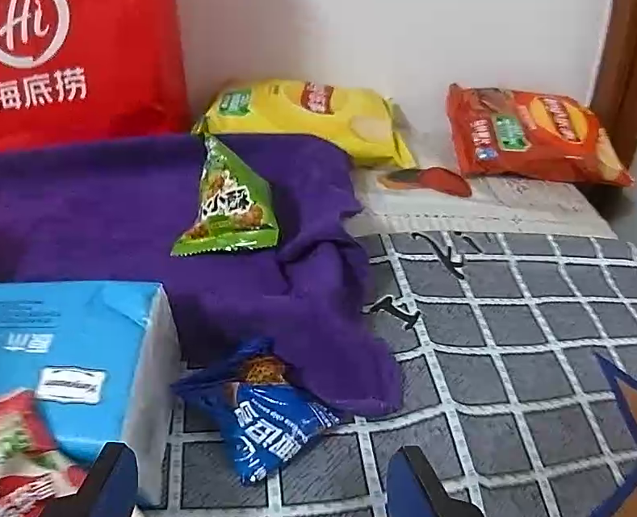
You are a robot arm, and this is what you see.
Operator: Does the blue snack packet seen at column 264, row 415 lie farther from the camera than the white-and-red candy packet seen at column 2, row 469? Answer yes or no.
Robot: Yes
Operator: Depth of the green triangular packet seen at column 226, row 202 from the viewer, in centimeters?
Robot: 30 centimeters
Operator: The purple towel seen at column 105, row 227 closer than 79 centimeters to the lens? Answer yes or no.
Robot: Yes
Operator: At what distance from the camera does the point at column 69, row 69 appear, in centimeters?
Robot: 35 centimeters
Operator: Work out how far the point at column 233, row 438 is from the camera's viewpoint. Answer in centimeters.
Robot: 20 centimeters
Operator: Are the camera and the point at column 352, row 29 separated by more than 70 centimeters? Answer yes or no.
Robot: No
